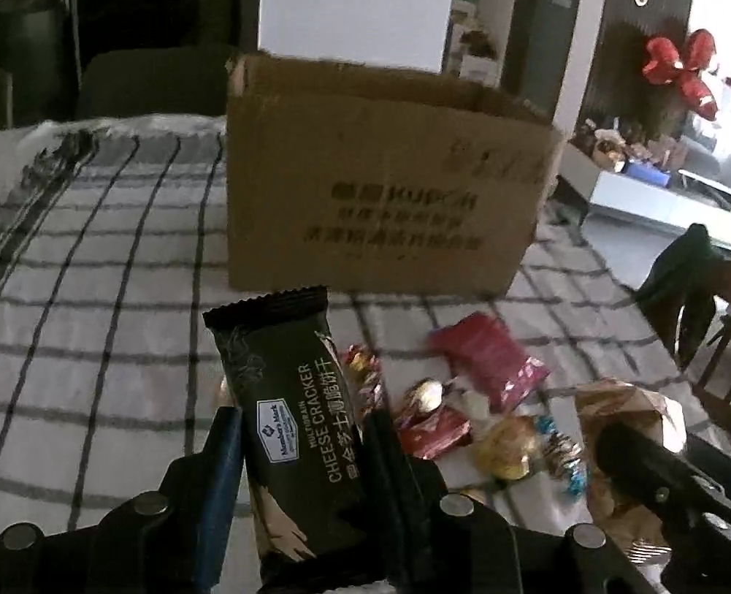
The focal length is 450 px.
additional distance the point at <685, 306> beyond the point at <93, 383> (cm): 21
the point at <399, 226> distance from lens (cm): 31
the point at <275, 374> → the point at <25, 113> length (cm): 190
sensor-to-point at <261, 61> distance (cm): 34
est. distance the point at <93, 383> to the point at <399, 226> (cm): 23
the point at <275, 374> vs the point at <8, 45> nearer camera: point at <275, 374>
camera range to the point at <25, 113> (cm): 129
